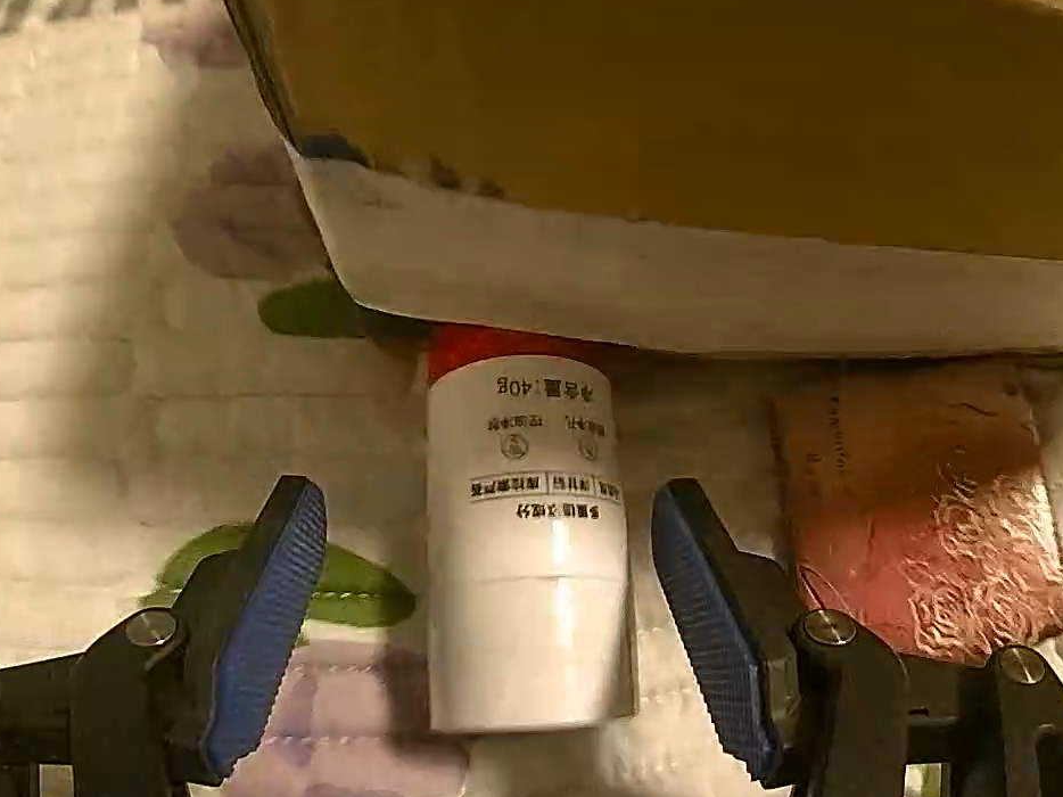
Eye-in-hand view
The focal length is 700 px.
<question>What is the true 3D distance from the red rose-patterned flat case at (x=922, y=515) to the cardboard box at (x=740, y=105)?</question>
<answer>~105 millimeters</answer>
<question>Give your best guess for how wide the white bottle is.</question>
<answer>Looks like 32 millimeters.</answer>
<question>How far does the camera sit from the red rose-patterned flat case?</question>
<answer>It's 122 millimeters away.</answer>
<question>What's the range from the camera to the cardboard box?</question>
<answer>Depth: 69 millimeters.</answer>
